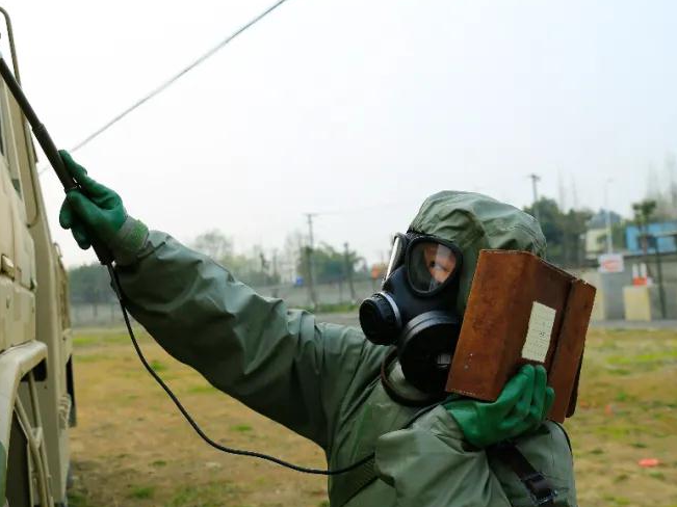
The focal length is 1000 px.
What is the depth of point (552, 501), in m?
1.598
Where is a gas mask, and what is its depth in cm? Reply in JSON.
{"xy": [418, 309], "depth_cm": 179.4}
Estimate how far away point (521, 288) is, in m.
1.632
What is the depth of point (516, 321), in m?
1.630
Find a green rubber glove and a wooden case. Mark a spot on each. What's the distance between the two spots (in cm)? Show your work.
Green rubber glove: pixel (505, 409), depth ≈ 159.0 cm
Wooden case: pixel (521, 328), depth ≈ 163.7 cm
Offset in the image plane ≈ 13.2 cm
Depth offset = 163.7 − 159.0 = 4.7 cm
Total distance = √(offset in the image plane² + depth offset²) = √(13.2² + 4.7²) = 14.0 cm
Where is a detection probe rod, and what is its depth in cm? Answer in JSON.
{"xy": [41, 135], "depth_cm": 171.4}
